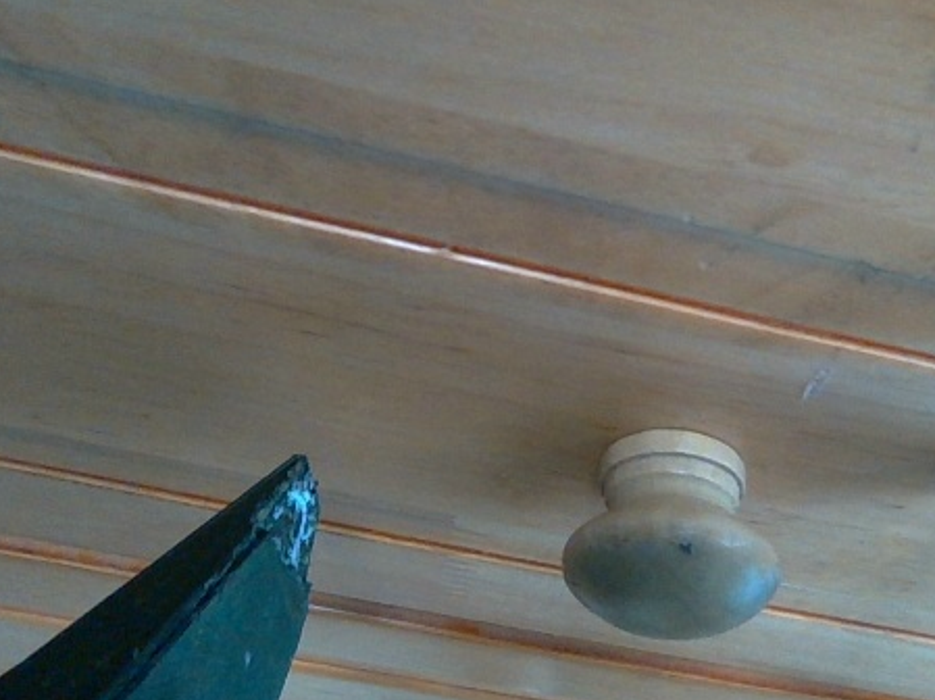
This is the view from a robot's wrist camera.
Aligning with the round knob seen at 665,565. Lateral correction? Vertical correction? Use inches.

right 0.1 in, then down 0.1 in

